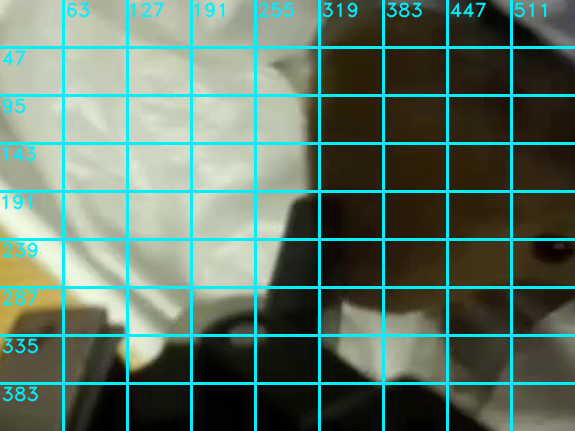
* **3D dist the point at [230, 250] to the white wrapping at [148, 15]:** 0.048 m
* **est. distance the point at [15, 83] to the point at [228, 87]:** 0.042 m
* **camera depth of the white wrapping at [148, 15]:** 0.200 m
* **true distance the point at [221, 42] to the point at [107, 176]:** 0.034 m
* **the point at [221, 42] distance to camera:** 0.199 m
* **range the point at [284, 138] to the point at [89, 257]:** 0.043 m
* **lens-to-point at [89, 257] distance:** 0.201 m
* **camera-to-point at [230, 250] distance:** 0.203 m
